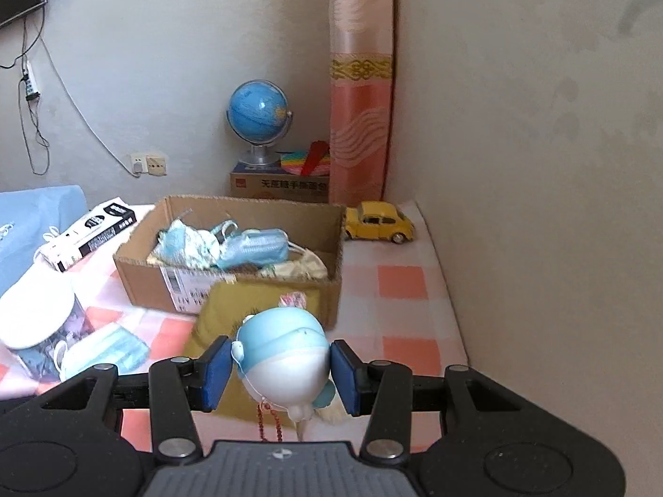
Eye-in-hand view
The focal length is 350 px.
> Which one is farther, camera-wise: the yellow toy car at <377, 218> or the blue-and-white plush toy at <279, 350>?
the yellow toy car
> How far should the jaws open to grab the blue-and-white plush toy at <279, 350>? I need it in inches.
1.4 inches
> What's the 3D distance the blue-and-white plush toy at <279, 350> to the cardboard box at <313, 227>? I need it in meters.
0.295 meters
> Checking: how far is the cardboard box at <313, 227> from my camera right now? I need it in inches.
16.2 inches
